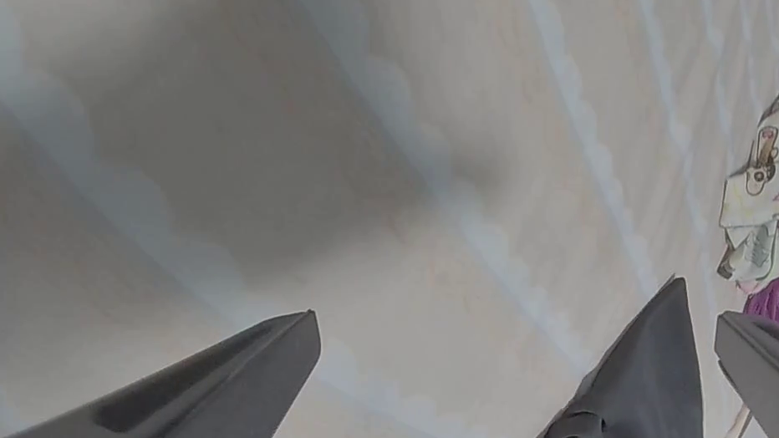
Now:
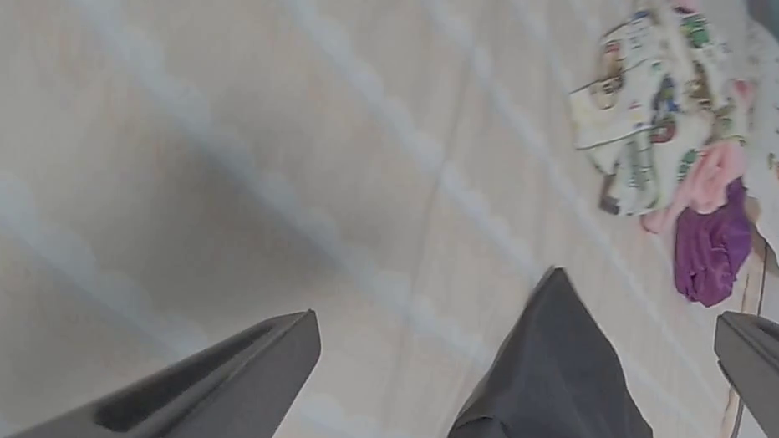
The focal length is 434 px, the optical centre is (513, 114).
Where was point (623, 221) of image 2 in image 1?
[728, 283]
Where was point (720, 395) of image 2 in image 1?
[732, 420]
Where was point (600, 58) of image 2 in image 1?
[757, 141]
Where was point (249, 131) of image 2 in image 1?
[536, 260]
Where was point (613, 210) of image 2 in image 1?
[726, 275]
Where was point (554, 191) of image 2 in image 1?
[697, 266]
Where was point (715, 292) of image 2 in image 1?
hidden
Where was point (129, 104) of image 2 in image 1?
[453, 257]
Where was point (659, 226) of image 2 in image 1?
[751, 287]
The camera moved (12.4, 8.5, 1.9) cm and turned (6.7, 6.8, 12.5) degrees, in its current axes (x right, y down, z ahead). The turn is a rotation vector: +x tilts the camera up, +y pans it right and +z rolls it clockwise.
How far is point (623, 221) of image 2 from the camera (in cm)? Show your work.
Match in image 1: (728, 283)
Lens distortion: too large to triangulate
Estimated depth: about 46.0 cm
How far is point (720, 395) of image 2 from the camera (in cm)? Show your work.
Match in image 1: (732, 420)
Lens distortion: too large to triangulate
Estimated depth: about 79.8 cm
